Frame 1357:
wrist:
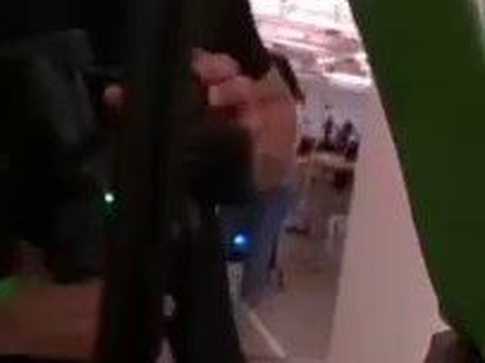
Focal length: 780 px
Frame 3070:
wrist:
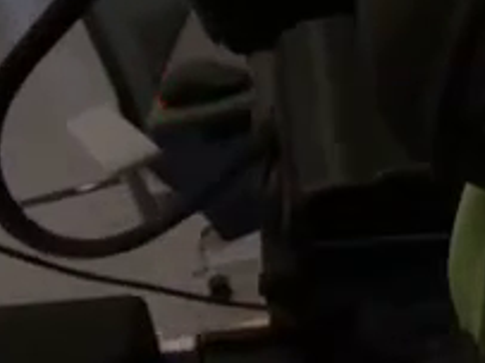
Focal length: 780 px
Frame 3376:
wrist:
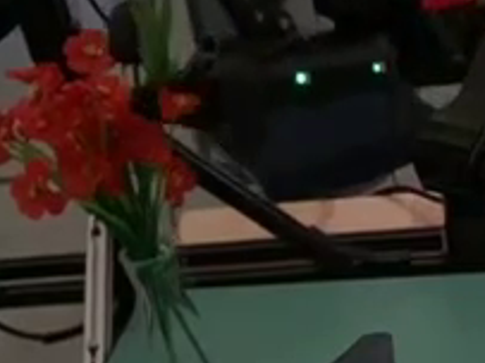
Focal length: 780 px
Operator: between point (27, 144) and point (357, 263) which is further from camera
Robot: point (357, 263)
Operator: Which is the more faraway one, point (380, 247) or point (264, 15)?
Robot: point (380, 247)
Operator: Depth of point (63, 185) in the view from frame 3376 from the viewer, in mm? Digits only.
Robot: 547
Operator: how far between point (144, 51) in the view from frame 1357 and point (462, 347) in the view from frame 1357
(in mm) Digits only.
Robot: 170
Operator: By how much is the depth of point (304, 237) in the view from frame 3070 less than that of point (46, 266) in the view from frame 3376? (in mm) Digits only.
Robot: 768
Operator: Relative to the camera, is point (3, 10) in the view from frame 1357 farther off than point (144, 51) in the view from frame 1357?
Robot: yes
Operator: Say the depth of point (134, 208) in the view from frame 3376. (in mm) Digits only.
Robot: 601
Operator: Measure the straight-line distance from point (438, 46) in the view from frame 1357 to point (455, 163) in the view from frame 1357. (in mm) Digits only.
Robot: 14
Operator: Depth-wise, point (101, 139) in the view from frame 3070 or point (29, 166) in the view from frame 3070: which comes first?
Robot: point (101, 139) in the view from frame 3070
